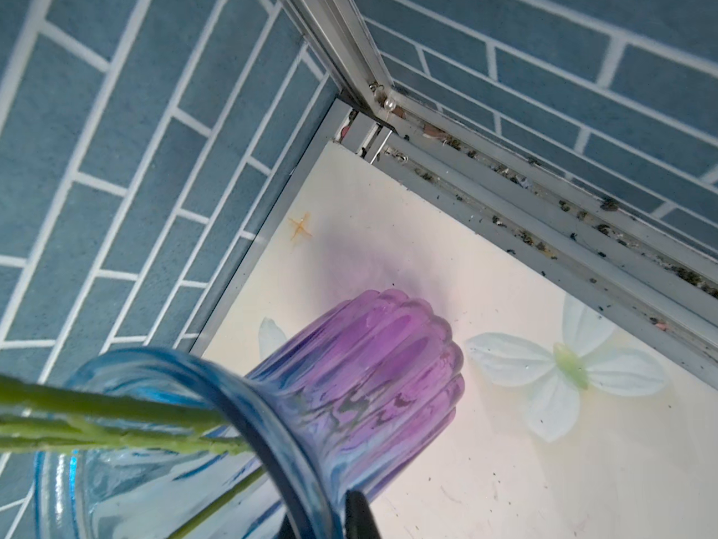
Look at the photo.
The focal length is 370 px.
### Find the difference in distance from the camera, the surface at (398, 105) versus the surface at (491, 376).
83 mm

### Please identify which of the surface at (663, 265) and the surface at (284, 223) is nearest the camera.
The surface at (663, 265)

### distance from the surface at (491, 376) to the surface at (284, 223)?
220 mm

